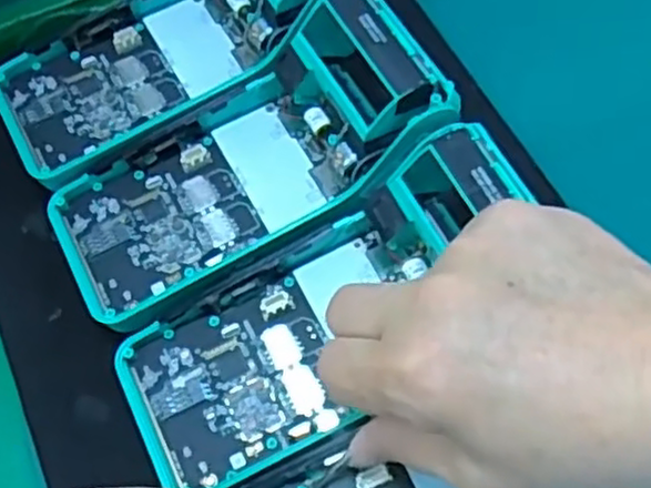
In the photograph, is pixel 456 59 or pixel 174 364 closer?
pixel 174 364

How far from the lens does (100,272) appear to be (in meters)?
0.337

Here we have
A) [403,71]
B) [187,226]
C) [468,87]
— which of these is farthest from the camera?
[468,87]

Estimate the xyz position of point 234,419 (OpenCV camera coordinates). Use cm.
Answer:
(-3.6, 7.0, 31.2)

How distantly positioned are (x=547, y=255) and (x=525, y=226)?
0.036ft

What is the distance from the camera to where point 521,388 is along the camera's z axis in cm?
21.0

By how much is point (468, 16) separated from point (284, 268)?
0.577ft

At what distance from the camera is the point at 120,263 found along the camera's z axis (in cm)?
34.0

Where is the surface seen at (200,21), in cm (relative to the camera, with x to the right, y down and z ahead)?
(-6.4, -11.4, 39.9)

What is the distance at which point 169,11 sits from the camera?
40.1cm

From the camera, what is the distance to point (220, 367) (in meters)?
0.321

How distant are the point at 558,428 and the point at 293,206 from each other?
17.3 cm

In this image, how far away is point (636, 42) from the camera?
410mm

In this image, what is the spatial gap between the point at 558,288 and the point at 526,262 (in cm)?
1.1

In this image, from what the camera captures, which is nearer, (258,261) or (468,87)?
(258,261)

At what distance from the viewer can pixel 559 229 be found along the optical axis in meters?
0.238

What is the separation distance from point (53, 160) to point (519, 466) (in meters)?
0.249

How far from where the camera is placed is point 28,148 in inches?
14.16

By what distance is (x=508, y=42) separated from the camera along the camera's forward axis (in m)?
0.408

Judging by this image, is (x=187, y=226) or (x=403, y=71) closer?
(x=403, y=71)

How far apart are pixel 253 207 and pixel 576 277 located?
0.162 meters

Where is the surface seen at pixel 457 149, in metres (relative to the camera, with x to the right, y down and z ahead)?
(0.049, -0.035, 0.295)

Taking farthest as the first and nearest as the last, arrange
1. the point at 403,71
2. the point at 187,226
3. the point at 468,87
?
the point at 468,87
the point at 187,226
the point at 403,71
